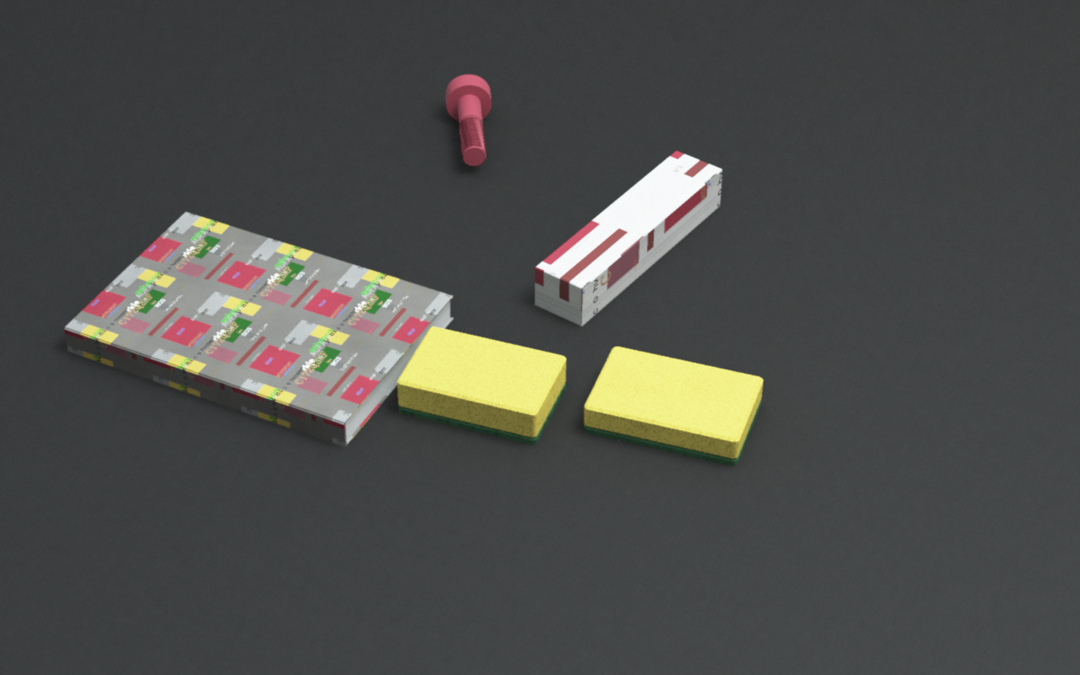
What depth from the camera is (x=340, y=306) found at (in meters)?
1.726

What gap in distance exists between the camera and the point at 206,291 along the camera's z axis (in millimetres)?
1740

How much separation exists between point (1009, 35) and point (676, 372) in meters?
0.596

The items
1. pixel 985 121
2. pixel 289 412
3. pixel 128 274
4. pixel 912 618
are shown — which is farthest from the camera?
pixel 985 121

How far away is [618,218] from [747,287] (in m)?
0.113

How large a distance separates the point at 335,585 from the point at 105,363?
0.294 metres

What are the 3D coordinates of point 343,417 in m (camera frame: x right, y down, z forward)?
(-0.138, 0.056, 1.629)

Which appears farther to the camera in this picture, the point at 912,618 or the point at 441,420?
the point at 441,420

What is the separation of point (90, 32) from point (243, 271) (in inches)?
16.44

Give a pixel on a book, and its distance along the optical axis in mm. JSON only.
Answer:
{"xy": [260, 326], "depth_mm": 1707}

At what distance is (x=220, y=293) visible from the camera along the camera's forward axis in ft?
5.703

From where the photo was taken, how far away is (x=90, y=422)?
5.437ft

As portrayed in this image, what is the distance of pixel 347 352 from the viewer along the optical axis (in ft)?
5.528

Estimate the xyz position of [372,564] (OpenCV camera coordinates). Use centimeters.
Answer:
(-11.2, 15.2, 154.7)

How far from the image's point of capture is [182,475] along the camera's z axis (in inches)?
63.55

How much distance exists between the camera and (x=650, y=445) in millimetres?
1636

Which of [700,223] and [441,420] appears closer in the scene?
[441,420]

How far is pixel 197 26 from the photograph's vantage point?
6.809 feet
